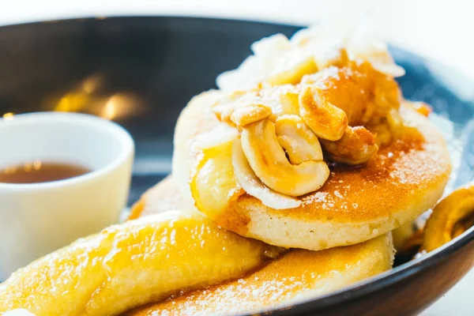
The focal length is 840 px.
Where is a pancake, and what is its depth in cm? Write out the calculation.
Location: (339, 195)
Edges: (178, 186), (443, 188)
Size in pixels = sqrt((443 - 178)**2 + (188 - 186)**2) = 265 px
Physical size ~ 9.0 cm
Depth = focal length * physical size / size in pixels = 840 * 9.0 / 265 = 28.5 cm
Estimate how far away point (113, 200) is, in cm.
37.0
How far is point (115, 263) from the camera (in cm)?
28.4
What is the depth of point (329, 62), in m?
0.32
